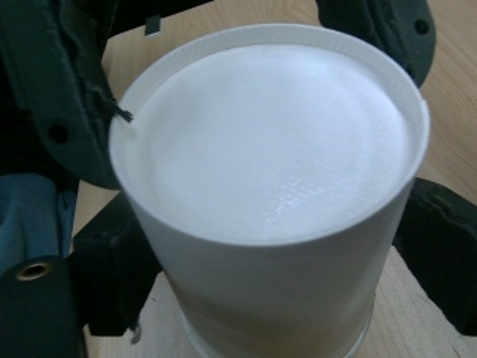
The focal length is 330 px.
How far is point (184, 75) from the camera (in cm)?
7.5
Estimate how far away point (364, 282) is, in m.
0.07
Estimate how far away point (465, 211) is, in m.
0.07
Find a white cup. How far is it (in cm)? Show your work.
Location: (267, 152)
Edges: (125, 190), (407, 190)
Apparent size = 407 - 125 = 282 px
Physical size: about 5.1 cm
Distance = focal length * physical size / apparent size = 330 * 5.1 / 282 = 6.0 cm
